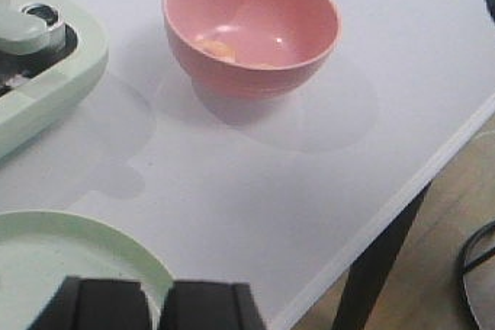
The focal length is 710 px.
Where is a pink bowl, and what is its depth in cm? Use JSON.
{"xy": [251, 28], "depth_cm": 59.4}
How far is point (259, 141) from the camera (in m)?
0.531
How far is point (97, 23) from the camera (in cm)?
51.0
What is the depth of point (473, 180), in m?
1.634
